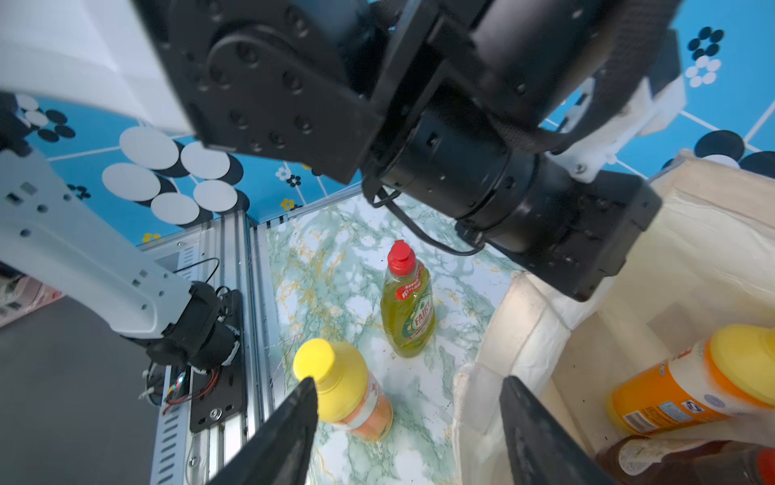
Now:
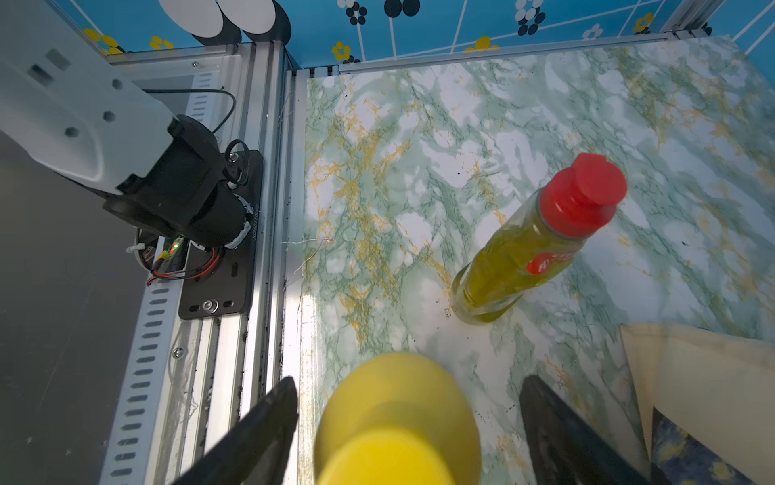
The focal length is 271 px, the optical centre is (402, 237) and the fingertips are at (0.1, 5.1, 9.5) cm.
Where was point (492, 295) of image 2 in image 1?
[397, 324]
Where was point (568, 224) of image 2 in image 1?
[400, 270]
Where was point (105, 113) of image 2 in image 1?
[159, 292]
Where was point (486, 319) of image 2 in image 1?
[413, 347]
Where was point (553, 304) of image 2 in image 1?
[460, 325]
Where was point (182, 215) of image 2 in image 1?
[196, 343]
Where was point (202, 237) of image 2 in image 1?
[205, 361]
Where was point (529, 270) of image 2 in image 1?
[398, 299]
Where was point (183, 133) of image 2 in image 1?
[196, 291]
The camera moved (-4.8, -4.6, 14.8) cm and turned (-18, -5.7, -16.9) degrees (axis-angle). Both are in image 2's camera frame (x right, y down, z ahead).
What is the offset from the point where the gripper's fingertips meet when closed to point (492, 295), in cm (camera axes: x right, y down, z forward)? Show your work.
Same point in image 1: (397, 324)
Lens distortion: small
Without the rotation = (397, 324) rotated by (18, 5.7, 16.9) degrees = (412, 236)
Shift in x = 412 − 492 = -80 px
Pixels from centre = 412 − 402 = 10 px
Depth = (focal length × move right − pixels from centre × move ahead) / shift = (271 × (-4.8) − 10 × 14.8) / (-80) = (-1300.8 − 148) / (-80) = -1448.8 / (-80) = 18.1 cm
Right of the camera ≈ 6.0 cm
Down from the camera ≈ 3.6 cm
From the fingertips = (right, down, depth) − fingertips = (6.0, 3.6, 18.1) − (0.1, 5.1, 9.5) = (5.9, -1.5, 8.6) cm
Between the fingers? no
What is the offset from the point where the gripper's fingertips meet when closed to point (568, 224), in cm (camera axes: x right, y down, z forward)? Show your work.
Same point in image 1: (400, 270)
Lens distortion: small
Without the rotation = (400, 270) rotated by (18, 5.7, 16.9) degrees = (430, 187)
Shift in x = 430 − 568 = -138 px
Pixels from centre = 430 − 402 = 28 px
Depth = (focal length × move right − pixels from centre × move ahead) / shift = (271 × (-4.8) − 28 × 14.8) / (-138) = (-1300.8 − 414.4) / (-138) = -1715.2 / (-138) = 12.4 cm
Right of the camera = (x − centre x) × depth / focal length = (568 − 402) × 12.4 / 271 = 7.6 cm
Down from the camera = (y − centre y) × depth / focal length = (224 − 237) × 12.4 / 271 = -0.6 cm
From the fingertips = (right, down, depth) − fingertips = (7.6, -0.6, 12.4) − (0.1, 5.1, 9.5) = (7.5, -5.7, 2.9) cm
Between the fingers? no
